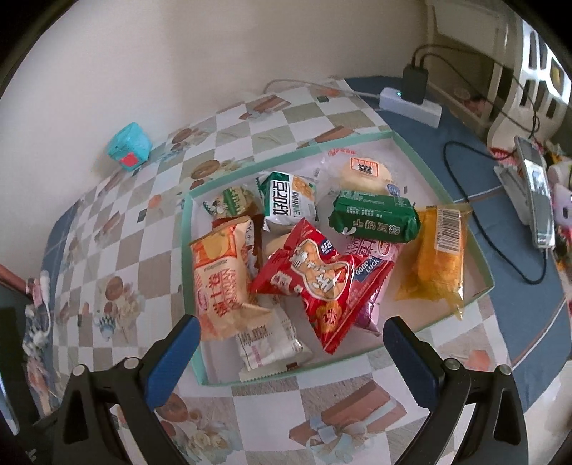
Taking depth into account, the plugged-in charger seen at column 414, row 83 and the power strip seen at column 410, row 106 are 4.5 cm apart.
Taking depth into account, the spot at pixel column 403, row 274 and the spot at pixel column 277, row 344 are 13.1 cm apart.
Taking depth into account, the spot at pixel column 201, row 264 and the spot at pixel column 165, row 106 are 44.2 cm apart.
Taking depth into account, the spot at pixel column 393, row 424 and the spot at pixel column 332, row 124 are 39.9 cm apart.
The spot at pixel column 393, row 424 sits 13.4 cm from the camera.
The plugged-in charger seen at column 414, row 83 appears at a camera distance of 23.6 cm.
